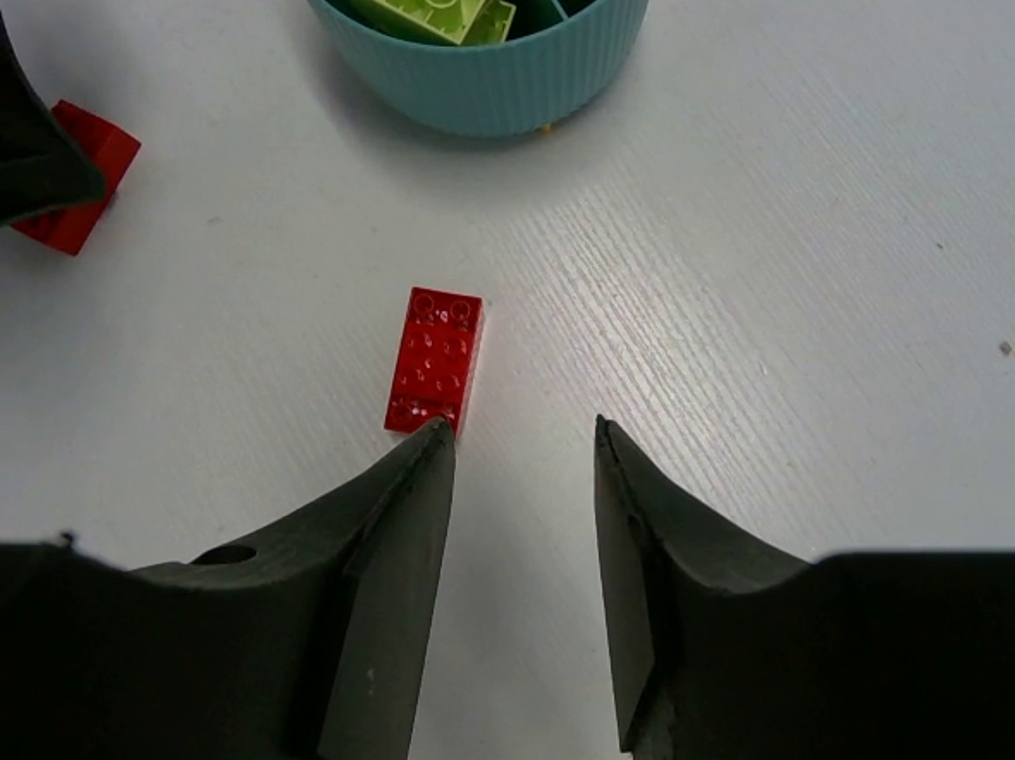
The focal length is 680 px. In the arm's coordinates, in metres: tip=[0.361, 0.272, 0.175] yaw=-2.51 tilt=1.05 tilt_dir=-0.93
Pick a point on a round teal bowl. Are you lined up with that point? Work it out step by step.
Round teal bowl: at (510, 88)
Where the gripper would land if lowered straight down: (538, 454)
Error right in the image: about -0.011 m
Error up in the image: about 0.136 m
Image right, in the arm's axes = (cos(yaw), sin(yaw)) = (cos(-2.51), sin(-2.51)) = (-0.807, -0.590)
Image up, in the arm's axes = (-sin(yaw), cos(yaw)) = (0.590, -0.807)
Move = error right * image right + error up * image up = -0.011 * (-0.807, -0.590) + 0.136 * (0.590, -0.807) = (0.089, -0.103) m
Goal = tip + move = (0.361, 0.272) + (0.089, -0.103) = (0.450, 0.169) m
Length of the move = sqrt(0.089^2 + (-0.103)^2) = 0.136 m
Lined up (within 0.02 m)? 0.136 >= 0.02, so no
